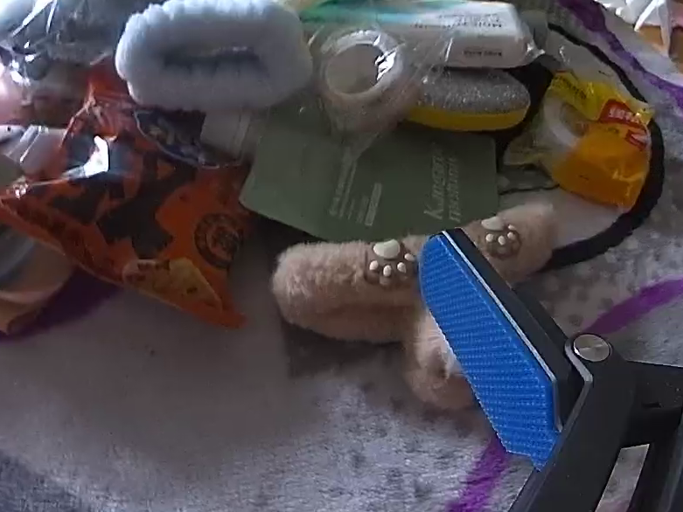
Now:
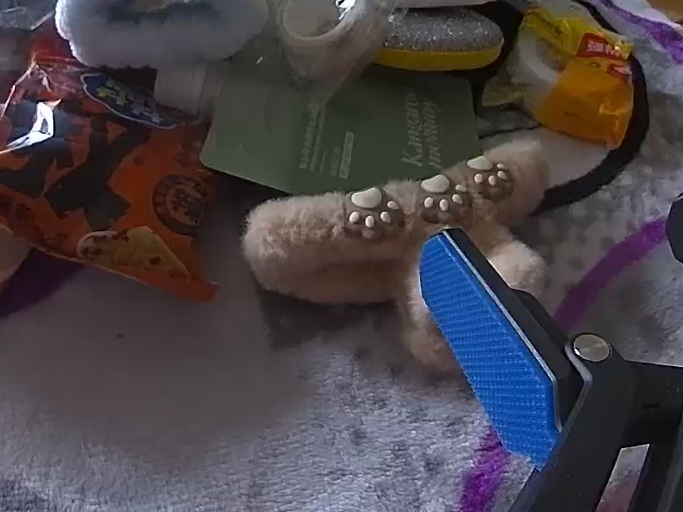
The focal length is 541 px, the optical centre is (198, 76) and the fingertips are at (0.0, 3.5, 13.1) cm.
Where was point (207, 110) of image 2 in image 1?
[249, 153]
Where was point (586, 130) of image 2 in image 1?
[599, 193]
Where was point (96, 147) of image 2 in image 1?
[146, 182]
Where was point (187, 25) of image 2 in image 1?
[236, 75]
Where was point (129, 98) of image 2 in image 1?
[178, 137]
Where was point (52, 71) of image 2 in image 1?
[108, 106]
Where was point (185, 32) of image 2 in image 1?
[234, 82]
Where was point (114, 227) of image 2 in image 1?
[158, 257]
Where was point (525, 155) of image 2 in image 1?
[536, 217]
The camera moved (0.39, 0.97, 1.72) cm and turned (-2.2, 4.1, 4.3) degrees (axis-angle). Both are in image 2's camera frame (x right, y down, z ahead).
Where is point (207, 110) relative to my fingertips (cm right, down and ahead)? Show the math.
Same point in image 1: (249, 153)
Lens distortion: too large to triangulate
Depth by eye ~ 21.1 cm
Right of the camera = (x - centre x) * depth / focal length = (207 - 198) * 21.1 / 541 = 0.4 cm
Down from the camera = (y - centre y) * depth / focal length = (110 - 76) * 21.1 / 541 = 1.3 cm
Offset = (right, down, depth) - fingertips = (0.4, 1.3, 21.1) - (0.0, 3.5, 13.1) = (0.4, -2.2, 8.0) cm
Between the fingers? no
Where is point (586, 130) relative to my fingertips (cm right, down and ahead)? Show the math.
Same point in image 1: (599, 193)
Lens distortion: too large to triangulate
Depth by eye ~ 19.6 cm
Right of the camera ~ 17.4 cm
Down from the camera ~ 2.4 cm
Offset = (right, down, depth) - fingertips = (17.4, 2.4, 19.6) - (0.0, 3.5, 13.1) = (17.4, -1.1, 6.5) cm
Between the fingers? no
